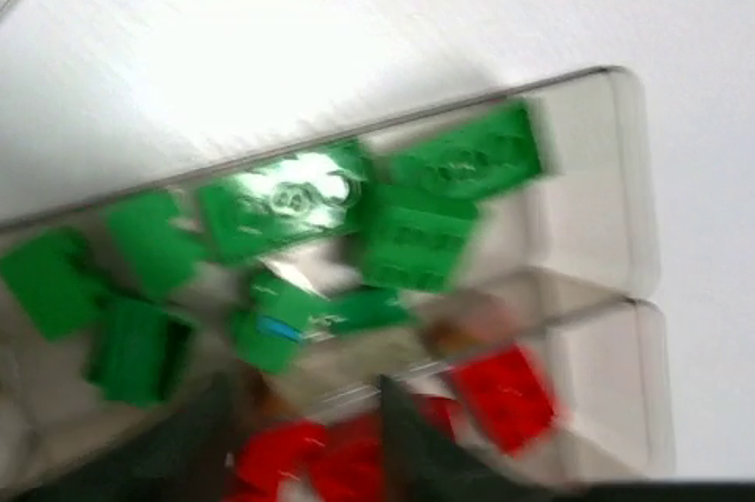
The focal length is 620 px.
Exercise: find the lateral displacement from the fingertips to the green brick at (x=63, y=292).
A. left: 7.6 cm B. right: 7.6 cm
A
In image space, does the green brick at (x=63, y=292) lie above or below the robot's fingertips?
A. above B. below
A
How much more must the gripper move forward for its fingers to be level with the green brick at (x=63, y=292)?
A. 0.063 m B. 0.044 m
B
